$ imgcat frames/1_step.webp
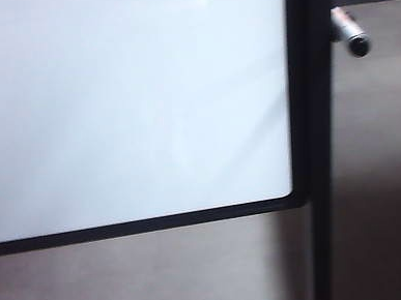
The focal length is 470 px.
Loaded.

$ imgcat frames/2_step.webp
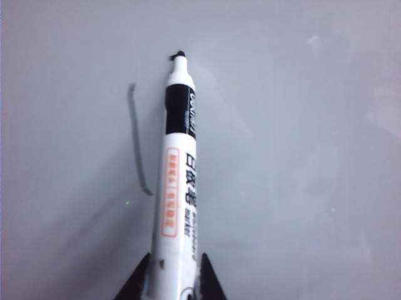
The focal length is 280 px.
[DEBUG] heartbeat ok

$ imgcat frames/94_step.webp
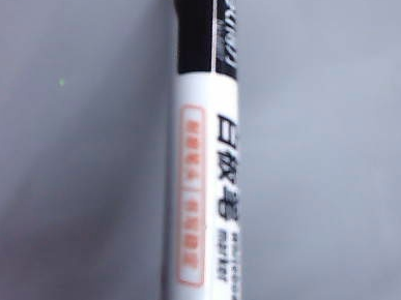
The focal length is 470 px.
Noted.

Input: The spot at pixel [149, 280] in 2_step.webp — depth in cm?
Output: 8.2 centimeters
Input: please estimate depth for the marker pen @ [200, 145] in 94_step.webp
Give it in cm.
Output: 8.9 centimeters
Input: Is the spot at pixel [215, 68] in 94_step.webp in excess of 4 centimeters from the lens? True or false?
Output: true
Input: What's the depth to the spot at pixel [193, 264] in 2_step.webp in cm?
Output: 8.6 centimeters
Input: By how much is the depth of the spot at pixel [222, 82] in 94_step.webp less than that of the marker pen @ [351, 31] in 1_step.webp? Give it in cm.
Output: 26.0 centimeters
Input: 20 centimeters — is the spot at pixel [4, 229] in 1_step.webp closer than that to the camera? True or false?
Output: false
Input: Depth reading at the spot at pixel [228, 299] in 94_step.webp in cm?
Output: 8.5 centimeters
